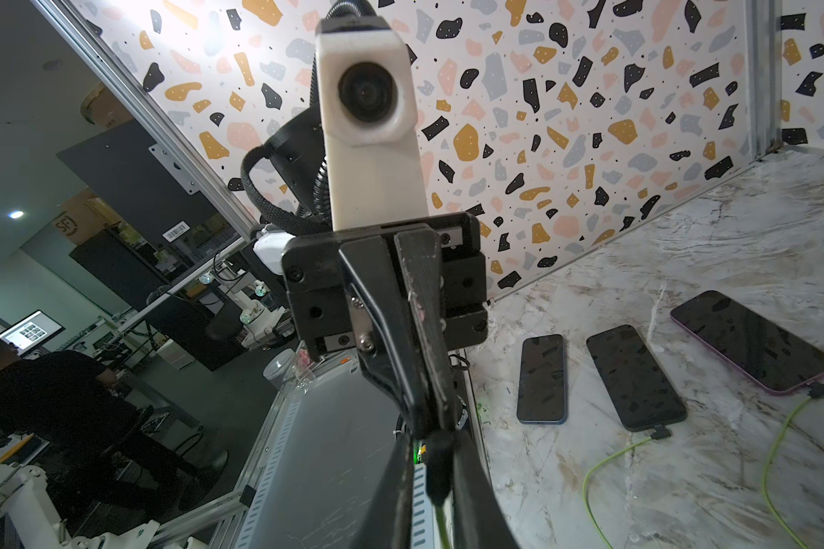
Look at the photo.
[request] Is the black smartphone at (648, 405) left or right of the robot hand?
[reply] Right
[request] How far in front of the end effector tip, along its axis, is the black smartphone at (648, 405) (centimetres)?
[reply] 21.4cm
